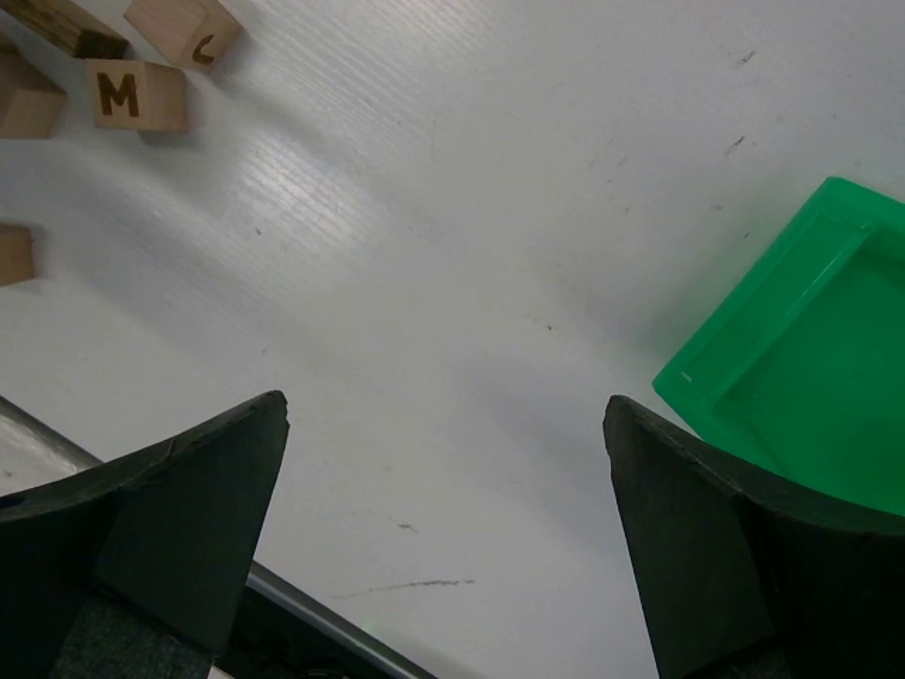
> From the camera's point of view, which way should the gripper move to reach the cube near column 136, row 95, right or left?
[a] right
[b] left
b
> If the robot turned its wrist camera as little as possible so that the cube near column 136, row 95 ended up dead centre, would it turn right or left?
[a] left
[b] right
a
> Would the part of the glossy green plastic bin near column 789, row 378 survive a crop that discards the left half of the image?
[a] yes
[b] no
a
